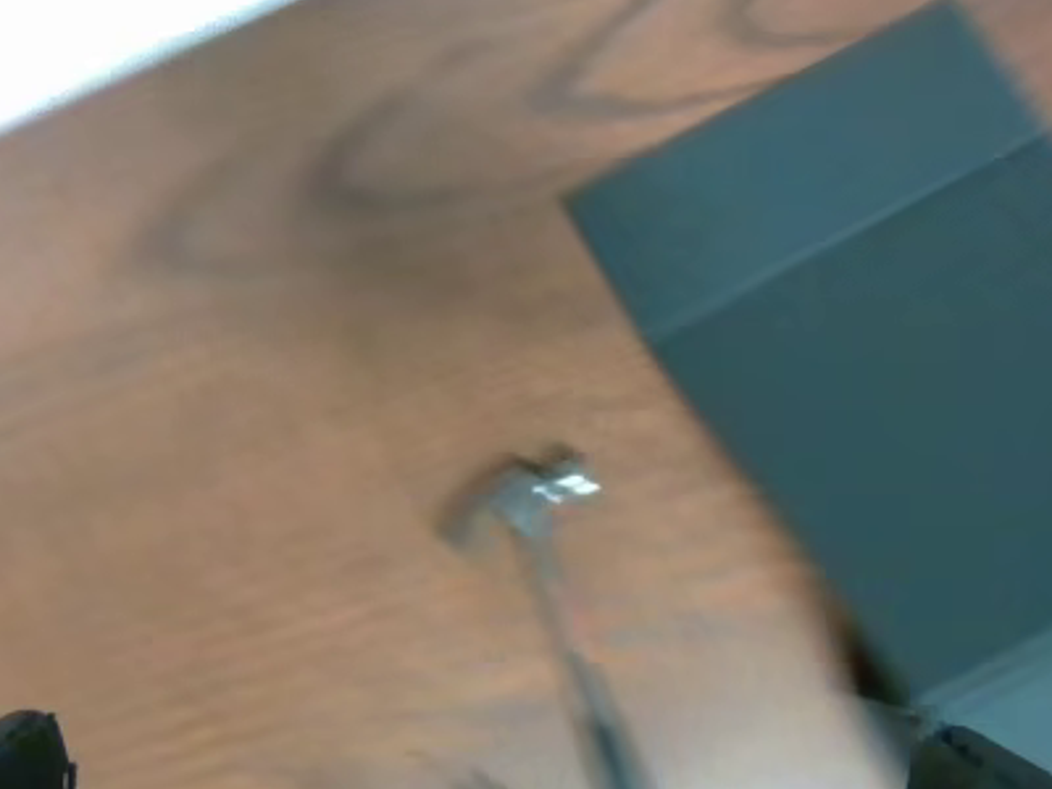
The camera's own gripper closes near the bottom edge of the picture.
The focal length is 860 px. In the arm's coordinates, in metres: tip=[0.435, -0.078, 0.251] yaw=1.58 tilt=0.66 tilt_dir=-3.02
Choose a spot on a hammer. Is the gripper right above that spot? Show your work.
Hammer: at (527, 487)
Going straight down, the gripper lands at: (545, 671)
Error right in the picture: about -0.007 m
Error up in the picture: about 0.075 m
Picture right, in the arm's axes = (cos(yaw), sin(yaw)) = (cos(1.58), sin(1.58)) = (-0.009, 1.000)
Picture up, in the arm's axes = (-sin(yaw), cos(yaw)) = (-1.000, -0.009)
Move = error right * picture right + error up * picture up = -0.007 * (-0.009, 1.000) + 0.075 * (-1.000, -0.009) = (-0.075, -0.008) m
Target = tip + move = (0.435, -0.078) + (-0.075, -0.008) = (0.360, -0.086) m
Length of the move = sqrt((-0.075)^2 + (-0.008)^2) = 0.075 m
Lined up (within 0.02 m)? 0.075 >= 0.02, so no
